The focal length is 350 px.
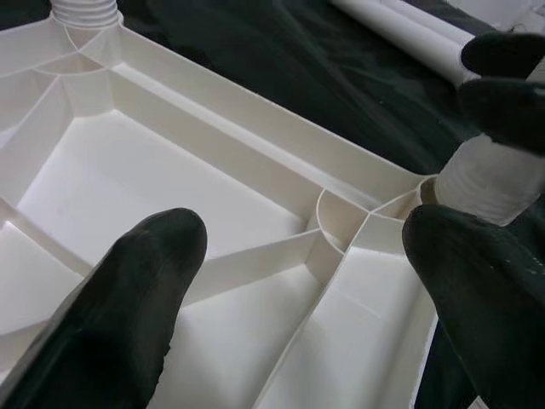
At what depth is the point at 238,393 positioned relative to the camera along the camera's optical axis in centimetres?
15.4

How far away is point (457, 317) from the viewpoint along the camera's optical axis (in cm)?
7.9

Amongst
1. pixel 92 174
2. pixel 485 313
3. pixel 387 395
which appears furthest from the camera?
pixel 92 174

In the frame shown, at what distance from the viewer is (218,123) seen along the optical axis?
0.872 ft

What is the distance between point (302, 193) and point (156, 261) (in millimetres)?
151

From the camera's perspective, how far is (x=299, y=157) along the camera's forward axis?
9.93 inches

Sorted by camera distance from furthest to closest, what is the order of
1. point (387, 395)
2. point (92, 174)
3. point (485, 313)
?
point (92, 174) > point (387, 395) > point (485, 313)

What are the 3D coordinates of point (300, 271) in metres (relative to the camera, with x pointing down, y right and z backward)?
(0.039, 0.014, -0.198)

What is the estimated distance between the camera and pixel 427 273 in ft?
0.296

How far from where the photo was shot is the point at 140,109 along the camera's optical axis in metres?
0.250

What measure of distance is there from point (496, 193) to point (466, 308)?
0.132m

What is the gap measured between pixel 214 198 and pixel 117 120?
4.09 inches

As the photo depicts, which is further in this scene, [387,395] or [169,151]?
[169,151]

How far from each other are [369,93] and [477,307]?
1.010 ft

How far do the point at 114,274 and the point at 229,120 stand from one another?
0.716 feet

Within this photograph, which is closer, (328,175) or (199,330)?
(199,330)

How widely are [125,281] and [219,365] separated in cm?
11.4

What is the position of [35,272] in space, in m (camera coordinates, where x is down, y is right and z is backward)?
(0.032, -0.114, -0.162)

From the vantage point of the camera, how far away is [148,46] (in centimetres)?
27.2

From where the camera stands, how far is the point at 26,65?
0.262 m

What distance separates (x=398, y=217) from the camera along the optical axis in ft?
0.695

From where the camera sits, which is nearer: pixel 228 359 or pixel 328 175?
pixel 228 359

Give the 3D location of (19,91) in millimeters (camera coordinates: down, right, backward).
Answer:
(-76, -172, -228)
